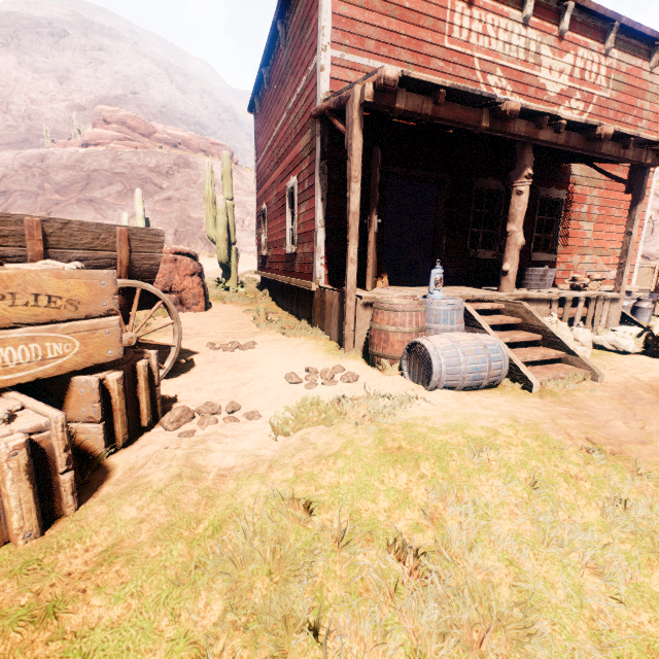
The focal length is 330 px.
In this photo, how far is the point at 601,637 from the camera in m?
1.33

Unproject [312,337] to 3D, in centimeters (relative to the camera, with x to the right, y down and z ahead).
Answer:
(-31, 14, 598)

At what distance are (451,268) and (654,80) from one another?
25.3ft

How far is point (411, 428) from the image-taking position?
8.05 feet

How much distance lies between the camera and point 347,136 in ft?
14.8

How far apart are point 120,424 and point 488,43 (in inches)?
363

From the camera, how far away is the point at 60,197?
3084 centimetres

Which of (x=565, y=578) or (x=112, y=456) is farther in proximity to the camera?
(x=112, y=456)

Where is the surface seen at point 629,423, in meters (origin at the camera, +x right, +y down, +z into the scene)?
(2.74, 0.86, 3.01)

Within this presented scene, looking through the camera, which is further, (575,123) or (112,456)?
(575,123)

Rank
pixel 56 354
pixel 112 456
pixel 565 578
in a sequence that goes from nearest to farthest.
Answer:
pixel 565 578
pixel 56 354
pixel 112 456

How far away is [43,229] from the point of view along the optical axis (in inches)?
102

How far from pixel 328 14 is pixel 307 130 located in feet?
5.75

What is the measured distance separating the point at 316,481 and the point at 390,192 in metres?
15.3

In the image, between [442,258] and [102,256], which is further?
[442,258]

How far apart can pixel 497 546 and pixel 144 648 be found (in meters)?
1.55

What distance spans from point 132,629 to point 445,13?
929 cm

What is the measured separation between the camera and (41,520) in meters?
1.47

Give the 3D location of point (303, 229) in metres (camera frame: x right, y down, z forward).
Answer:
(-0.57, -2.19, 7.20)

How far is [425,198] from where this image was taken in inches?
624

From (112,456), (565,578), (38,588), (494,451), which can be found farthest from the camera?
(494,451)

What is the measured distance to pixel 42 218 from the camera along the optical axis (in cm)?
256

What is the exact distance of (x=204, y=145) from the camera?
46.9m
